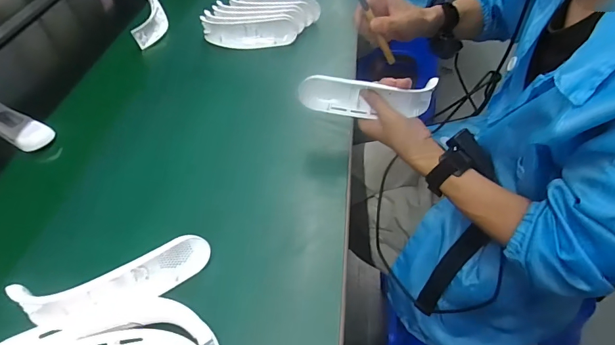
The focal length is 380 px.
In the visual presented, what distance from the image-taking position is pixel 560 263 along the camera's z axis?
0.422m

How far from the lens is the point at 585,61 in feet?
1.207

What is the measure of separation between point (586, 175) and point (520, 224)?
0.091m

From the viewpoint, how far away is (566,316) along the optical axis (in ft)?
2.088

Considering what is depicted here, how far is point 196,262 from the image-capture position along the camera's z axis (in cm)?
43.4

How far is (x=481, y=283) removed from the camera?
22.81 inches

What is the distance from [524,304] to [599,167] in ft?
0.941

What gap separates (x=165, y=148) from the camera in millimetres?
642

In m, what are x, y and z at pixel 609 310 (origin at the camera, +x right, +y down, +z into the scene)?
(0.857, 0.392, 1.098)

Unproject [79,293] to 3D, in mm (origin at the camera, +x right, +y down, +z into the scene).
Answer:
(-234, 124, 393)

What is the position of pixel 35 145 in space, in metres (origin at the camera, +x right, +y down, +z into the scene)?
(-0.424, -0.043, 0.596)

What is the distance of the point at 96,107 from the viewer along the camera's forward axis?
27.00 inches

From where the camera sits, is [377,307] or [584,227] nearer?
[584,227]

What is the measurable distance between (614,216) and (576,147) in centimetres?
7.7

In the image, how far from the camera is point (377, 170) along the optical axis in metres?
0.742

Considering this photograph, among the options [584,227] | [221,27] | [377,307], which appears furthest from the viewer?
[377,307]

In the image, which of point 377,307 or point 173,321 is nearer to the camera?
point 173,321

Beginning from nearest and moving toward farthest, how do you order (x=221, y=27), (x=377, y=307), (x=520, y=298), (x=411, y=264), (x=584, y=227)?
(x=584, y=227)
(x=520, y=298)
(x=411, y=264)
(x=221, y=27)
(x=377, y=307)

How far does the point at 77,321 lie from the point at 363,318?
3.157 ft

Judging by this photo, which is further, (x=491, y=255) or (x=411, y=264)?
(x=411, y=264)

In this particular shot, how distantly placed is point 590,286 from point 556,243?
56 mm

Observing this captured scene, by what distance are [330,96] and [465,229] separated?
0.305 metres

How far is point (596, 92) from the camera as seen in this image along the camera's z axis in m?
0.348
